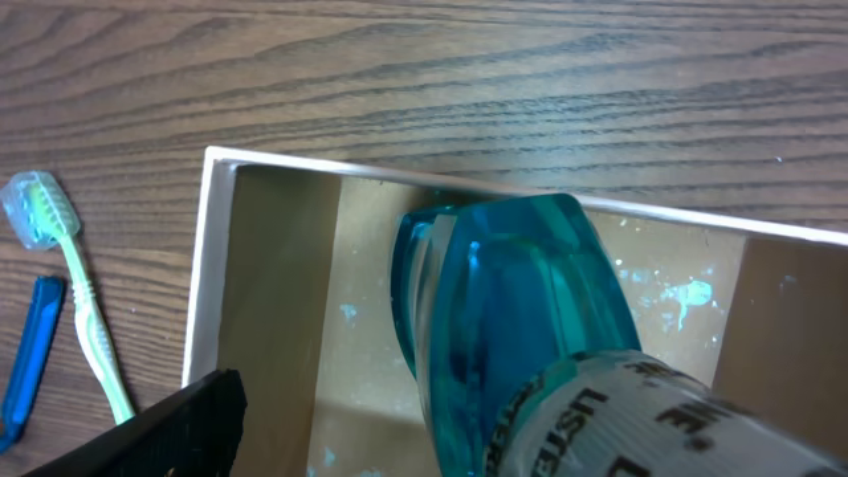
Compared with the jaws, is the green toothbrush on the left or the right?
left

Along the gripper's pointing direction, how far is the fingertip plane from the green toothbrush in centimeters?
12.8 cm

